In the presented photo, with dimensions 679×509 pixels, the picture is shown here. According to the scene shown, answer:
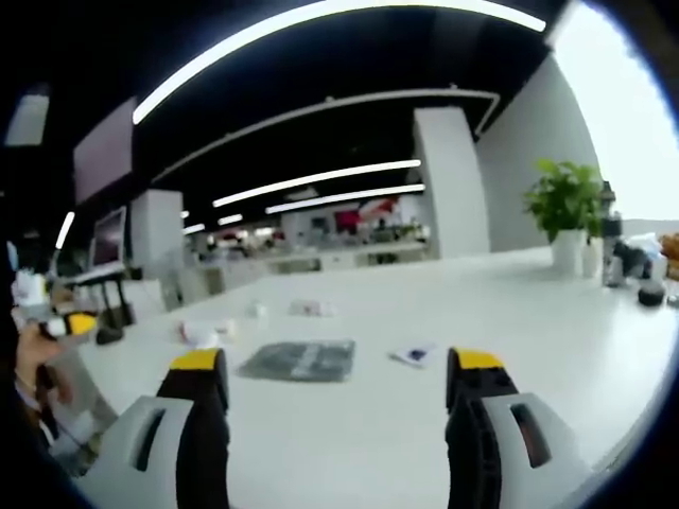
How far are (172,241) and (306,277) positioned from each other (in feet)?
14.460

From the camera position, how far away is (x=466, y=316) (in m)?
0.364

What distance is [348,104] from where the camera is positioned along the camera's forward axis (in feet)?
8.147

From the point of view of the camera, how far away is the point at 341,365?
0.910ft

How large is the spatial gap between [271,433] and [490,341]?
0.305 metres

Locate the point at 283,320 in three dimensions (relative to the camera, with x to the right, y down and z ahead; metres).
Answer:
(-0.124, 0.156, 0.500)

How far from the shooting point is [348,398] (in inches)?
8.25

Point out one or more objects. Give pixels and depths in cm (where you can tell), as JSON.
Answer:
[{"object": "dark flat packet", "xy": [300, 361], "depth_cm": 29.9}, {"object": "potted plant", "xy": [569, 217]}, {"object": "small sachet", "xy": [413, 355], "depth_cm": 27.1}, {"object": "table", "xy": [509, 319], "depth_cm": 29.7}]

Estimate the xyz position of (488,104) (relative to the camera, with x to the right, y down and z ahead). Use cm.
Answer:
(219.2, -216.6, 216.7)

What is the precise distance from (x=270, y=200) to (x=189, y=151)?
262.2 centimetres

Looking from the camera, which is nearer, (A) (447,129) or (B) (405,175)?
(A) (447,129)

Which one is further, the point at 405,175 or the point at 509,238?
the point at 405,175

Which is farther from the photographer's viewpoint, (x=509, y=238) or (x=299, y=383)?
(x=509, y=238)

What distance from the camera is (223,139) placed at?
109.89 inches

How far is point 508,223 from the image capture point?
2.781 metres

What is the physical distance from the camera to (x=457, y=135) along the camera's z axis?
236.1 cm

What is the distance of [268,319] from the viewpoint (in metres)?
0.515

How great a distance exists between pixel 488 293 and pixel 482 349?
27.7 cm
